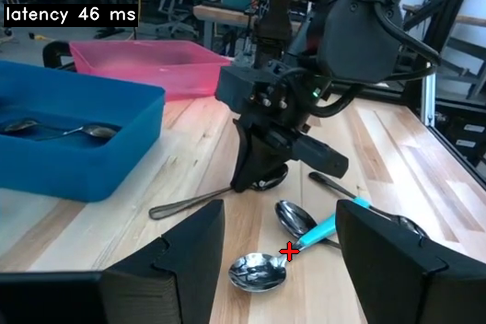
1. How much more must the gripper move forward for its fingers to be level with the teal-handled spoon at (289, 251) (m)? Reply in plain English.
0.127 meters forward.
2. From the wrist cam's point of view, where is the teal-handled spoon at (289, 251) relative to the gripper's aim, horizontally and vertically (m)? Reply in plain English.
Just 0.022 meters right and 0.112 meters down.
